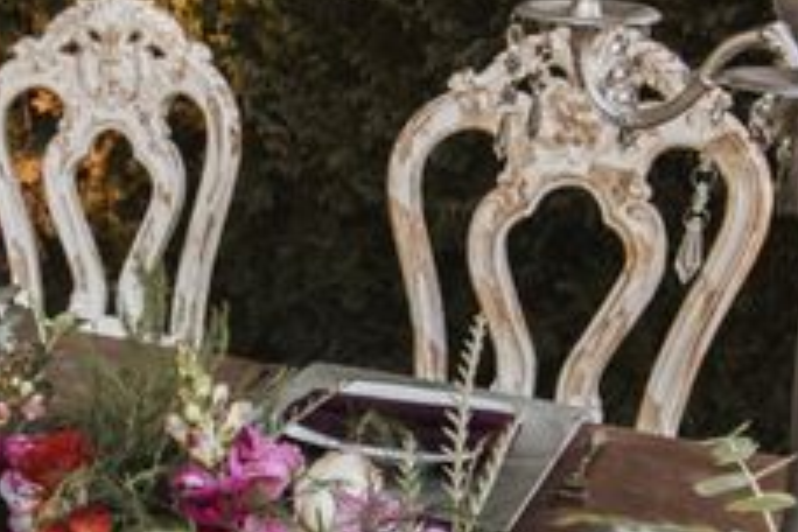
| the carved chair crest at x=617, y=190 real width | 0.46 metres |
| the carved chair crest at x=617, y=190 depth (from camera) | 1.85 metres |
